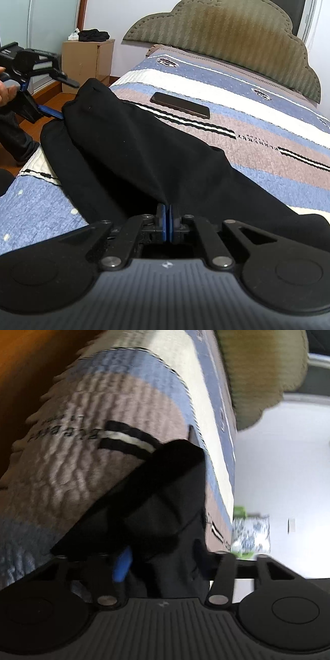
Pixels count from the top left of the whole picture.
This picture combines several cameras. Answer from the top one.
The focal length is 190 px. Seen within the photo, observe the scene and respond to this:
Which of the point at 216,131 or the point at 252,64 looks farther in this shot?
the point at 252,64

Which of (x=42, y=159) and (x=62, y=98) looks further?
(x=62, y=98)

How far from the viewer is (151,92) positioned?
52.7cm

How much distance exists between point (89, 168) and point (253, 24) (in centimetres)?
189.3

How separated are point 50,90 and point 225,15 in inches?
67.16

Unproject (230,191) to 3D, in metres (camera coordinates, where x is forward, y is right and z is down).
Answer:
(0.237, 0.085, 0.035)

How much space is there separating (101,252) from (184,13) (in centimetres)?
186.2

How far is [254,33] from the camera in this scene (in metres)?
1.310

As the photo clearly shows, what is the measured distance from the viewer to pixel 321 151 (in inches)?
21.50

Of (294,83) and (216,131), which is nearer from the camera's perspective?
(216,131)

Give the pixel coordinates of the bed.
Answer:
(262, 141)

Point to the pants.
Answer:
(132, 141)

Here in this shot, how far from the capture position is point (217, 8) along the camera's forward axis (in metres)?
1.214

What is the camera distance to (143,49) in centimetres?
158.9

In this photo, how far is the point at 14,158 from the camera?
2.504 ft

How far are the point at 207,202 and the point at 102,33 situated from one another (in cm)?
176.0

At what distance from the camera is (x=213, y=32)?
137.7 cm

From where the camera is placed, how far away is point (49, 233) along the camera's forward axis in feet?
0.536

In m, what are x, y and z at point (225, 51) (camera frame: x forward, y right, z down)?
(1.485, 0.568, -1.054)
